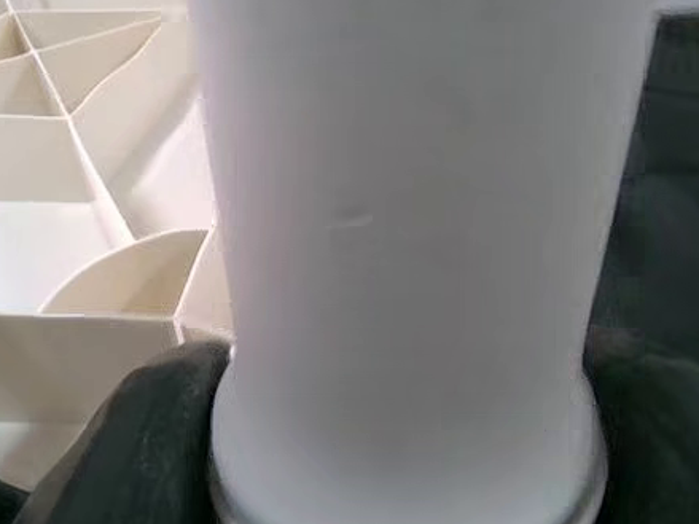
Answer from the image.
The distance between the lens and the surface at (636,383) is 0.07 m.
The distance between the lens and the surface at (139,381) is 0.07 m.
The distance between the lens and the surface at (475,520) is 0.06 m.
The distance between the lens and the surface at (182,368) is 0.07 m.
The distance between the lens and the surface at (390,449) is 0.06 m.
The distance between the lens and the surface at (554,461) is 0.06 m.
